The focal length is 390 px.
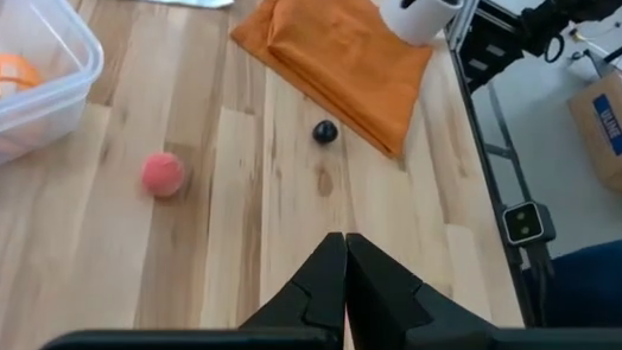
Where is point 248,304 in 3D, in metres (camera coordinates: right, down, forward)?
(-0.047, 0.099, 0.290)

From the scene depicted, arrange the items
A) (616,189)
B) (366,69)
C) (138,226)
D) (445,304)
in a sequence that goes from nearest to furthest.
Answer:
1. (445,304)
2. (138,226)
3. (366,69)
4. (616,189)

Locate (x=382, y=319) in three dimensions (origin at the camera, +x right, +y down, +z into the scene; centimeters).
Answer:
(1.3, 2.6, 6.8)

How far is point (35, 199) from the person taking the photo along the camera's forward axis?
256mm

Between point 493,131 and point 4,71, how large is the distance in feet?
8.267

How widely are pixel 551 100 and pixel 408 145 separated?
3200 mm

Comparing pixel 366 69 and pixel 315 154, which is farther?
pixel 366 69

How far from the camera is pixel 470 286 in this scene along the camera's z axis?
16.18 inches

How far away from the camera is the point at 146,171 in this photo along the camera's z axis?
0.283 m

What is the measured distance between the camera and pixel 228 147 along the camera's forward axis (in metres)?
0.347

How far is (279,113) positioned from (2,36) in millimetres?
229

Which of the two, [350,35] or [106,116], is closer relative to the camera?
[106,116]

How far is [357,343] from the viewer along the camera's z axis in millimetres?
87

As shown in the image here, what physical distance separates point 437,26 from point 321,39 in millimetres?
195

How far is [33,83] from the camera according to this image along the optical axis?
0.857 feet

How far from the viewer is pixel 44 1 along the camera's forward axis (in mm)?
244

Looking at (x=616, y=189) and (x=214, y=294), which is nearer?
(x=214, y=294)

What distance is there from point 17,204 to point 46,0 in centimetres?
13.1

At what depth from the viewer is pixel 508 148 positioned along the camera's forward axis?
236.8cm

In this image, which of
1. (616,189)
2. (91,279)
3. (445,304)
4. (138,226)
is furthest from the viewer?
(616,189)

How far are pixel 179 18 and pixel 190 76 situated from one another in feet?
0.236

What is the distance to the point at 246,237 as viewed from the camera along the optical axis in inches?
12.37

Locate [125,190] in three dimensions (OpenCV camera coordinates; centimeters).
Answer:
(-13.8, 1.2, 28.7)
